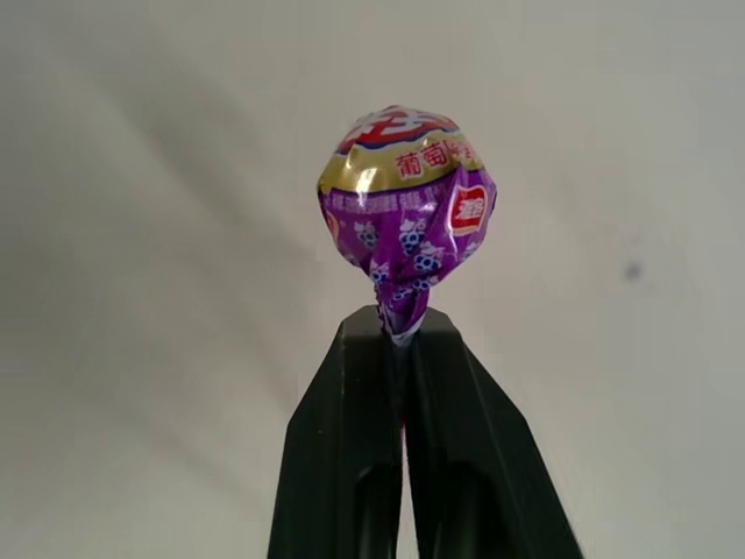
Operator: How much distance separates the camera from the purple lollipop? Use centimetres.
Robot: 7.0
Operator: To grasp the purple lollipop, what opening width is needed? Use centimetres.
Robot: 2.7
